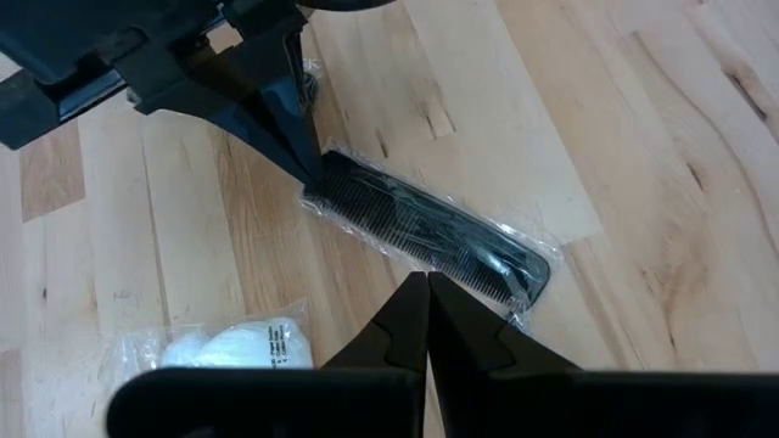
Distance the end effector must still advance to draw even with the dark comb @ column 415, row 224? 8.4 centimeters
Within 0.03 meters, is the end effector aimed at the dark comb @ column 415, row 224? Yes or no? yes
